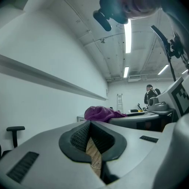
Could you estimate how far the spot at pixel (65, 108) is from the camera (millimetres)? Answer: 1106mm
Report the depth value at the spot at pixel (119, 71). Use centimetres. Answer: 358.8cm
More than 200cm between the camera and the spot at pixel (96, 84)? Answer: Yes
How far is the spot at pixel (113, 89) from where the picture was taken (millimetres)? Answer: 4733mm
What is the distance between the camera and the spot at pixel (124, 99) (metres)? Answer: 4.255m
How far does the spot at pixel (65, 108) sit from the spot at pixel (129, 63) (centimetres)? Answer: 393.0cm
